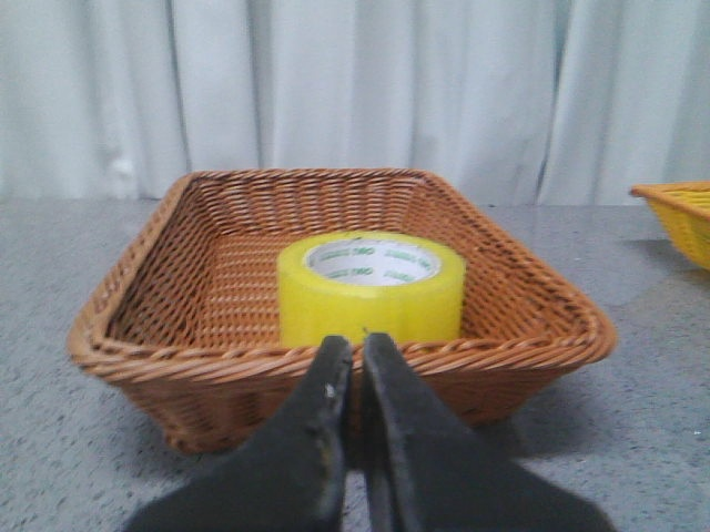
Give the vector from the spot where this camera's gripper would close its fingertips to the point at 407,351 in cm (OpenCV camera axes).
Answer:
(2.2, 1.2, 11.0)

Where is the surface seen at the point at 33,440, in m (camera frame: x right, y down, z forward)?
(-0.153, 0.094, 0.263)

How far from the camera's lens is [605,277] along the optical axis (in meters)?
0.484

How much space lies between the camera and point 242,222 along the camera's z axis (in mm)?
513

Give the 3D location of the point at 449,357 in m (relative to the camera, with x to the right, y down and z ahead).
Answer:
(0.038, 0.046, 0.223)

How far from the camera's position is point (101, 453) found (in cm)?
25.7

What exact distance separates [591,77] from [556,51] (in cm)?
5.3

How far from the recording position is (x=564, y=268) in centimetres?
50.1

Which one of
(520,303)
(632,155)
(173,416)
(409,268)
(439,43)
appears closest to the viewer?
(173,416)

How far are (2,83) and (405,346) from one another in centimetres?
58.4

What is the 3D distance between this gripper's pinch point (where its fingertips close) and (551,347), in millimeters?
145

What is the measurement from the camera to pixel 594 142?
2.232 ft

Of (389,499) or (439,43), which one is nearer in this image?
(389,499)

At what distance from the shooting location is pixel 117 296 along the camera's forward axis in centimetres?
26.4

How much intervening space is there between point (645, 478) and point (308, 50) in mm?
510

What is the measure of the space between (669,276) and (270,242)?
0.358 metres

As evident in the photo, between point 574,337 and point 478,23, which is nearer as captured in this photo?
point 574,337

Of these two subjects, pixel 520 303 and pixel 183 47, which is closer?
pixel 520 303

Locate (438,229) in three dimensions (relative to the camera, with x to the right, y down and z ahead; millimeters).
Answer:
(69, -12, 455)

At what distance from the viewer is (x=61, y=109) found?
60.7 cm

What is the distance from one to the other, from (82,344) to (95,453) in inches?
2.80

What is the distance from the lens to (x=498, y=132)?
2.113 feet

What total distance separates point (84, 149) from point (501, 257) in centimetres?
49.9

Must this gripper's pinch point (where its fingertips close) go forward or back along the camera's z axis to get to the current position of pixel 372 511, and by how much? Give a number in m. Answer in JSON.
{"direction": "back", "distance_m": 0.039}

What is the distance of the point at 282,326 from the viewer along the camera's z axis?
12.31 inches

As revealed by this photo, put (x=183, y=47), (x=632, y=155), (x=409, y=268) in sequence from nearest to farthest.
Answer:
1. (x=409, y=268)
2. (x=183, y=47)
3. (x=632, y=155)

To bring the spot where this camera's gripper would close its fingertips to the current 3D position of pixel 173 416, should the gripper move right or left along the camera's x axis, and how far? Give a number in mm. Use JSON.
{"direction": "left", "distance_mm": 78}
